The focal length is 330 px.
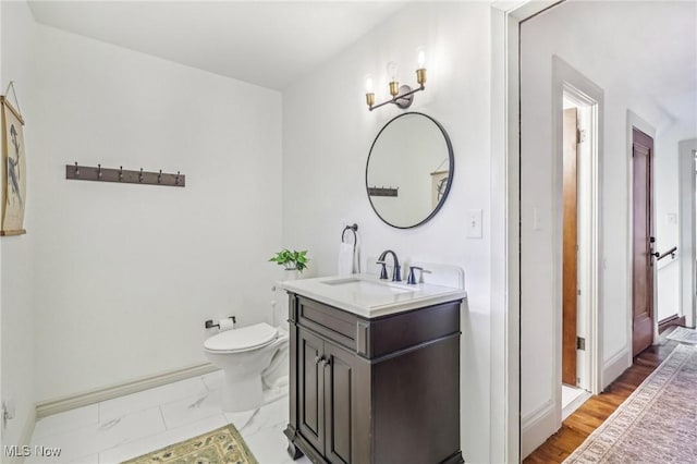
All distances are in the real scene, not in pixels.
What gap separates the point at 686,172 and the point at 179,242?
5051 millimetres

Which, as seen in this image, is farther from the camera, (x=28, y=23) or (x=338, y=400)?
(x=28, y=23)

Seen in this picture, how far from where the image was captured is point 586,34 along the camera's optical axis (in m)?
2.12

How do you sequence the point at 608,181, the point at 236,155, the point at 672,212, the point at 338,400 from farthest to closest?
the point at 672,212
the point at 236,155
the point at 608,181
the point at 338,400

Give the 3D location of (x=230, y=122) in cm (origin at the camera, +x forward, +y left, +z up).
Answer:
(292, 105, 97)

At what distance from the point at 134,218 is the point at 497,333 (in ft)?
8.42

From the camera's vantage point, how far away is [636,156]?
295 centimetres

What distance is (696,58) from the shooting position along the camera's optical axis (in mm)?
2412

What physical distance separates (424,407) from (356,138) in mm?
1670

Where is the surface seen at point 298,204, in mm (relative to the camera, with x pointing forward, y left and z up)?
(2971, 446, 250)

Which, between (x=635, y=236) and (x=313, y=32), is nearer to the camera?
(x=313, y=32)

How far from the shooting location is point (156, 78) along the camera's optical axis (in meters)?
2.56

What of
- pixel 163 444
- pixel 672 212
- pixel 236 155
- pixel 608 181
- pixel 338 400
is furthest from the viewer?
pixel 672 212

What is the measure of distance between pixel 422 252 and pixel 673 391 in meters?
2.20

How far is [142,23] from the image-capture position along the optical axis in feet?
6.97

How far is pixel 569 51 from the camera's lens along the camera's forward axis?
80.4 inches

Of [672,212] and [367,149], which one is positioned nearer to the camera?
[367,149]

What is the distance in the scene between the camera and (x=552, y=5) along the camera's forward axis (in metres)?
1.41

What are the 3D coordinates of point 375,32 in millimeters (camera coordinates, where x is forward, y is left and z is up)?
(2121, -171, 1284)

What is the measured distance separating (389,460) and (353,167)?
1710mm

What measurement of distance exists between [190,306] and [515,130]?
2635 millimetres

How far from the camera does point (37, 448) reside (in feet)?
6.11

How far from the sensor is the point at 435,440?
1477mm
